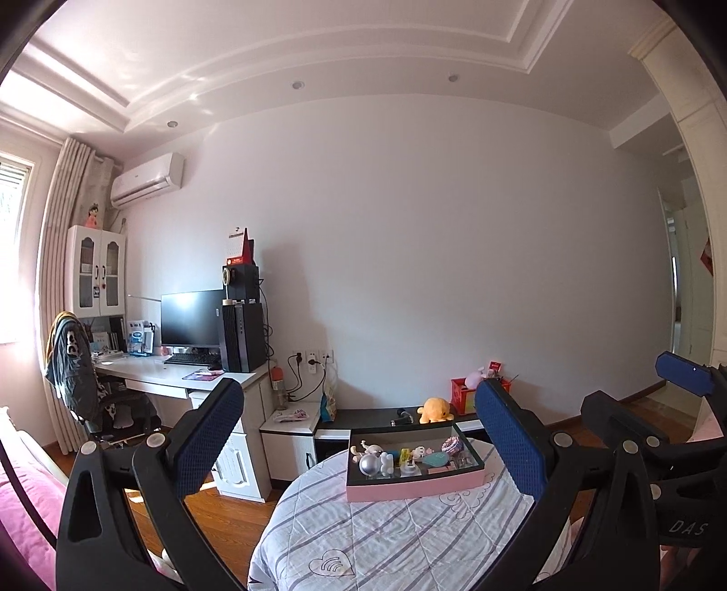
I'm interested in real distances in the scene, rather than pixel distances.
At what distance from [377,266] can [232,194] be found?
1150mm

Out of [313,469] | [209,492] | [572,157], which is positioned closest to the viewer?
[313,469]

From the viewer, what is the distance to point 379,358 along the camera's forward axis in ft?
5.503

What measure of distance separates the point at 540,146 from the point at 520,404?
6.511ft

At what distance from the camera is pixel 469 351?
1647mm

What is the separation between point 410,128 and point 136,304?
8.436ft

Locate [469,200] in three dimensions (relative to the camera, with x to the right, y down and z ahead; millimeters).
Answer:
(744, -655, 1670)

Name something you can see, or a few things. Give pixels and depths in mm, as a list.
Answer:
- red box [464,396]: 1438 mm
- yellow plush octopus [436,409]: 1365 mm
- silver ball [369,465]: 493 mm
- pink box [411,489]: 449 mm
- striped quilted cloth [400,537]: 338 mm

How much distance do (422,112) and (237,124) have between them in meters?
1.436

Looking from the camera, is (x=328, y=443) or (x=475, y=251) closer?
(x=328, y=443)

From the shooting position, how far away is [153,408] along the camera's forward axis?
145.0 centimetres

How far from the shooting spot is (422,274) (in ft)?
5.498

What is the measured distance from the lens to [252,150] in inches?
69.18

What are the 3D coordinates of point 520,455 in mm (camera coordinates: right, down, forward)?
(54, 52, 70)

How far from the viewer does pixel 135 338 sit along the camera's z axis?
68.36 inches

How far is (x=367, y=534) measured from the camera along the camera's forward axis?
350 millimetres

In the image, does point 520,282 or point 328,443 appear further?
point 520,282

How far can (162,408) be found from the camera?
180.0 cm
